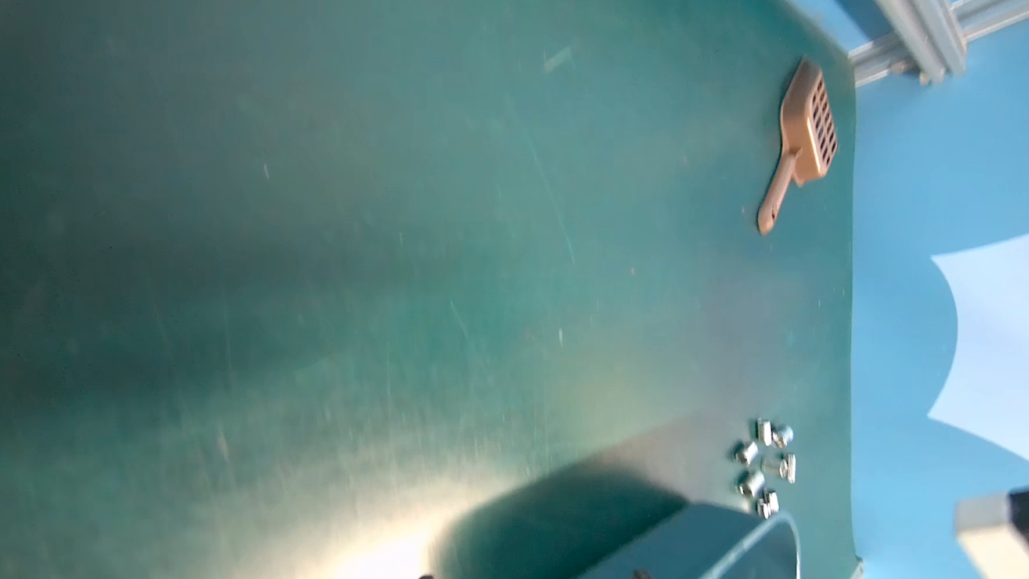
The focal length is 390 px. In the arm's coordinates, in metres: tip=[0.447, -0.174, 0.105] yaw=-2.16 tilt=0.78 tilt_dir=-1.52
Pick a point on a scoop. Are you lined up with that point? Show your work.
Scoop: pixel (811, 127)
Where the gripper would land if lowered vertically: (405, 467)
Error right in the image ≈ 0.380 m
Error up in the image ≈ 0.231 m
Image right, in the arm's axes = (cos(yaw), sin(yaw)) = (cos(-2.16), sin(-2.16)) = (-0.556, -0.831)
Image up, in the arm's axes = (-sin(yaw), cos(yaw)) = (0.831, -0.556)
Move = error right × image right + error up × image up = 0.380 × (-0.556, -0.831) + 0.231 × (0.831, -0.556) = (-0.019, -0.444) m
Target = tip + move = (0.447, -0.174) + (-0.019, -0.444) = (0.428, -0.618) m
Distance to move = √((-0.019)² + (-0.444)²) = 0.444 m
Lined up (within 0.02 m)? 0.444 ≥ 0.02, so no
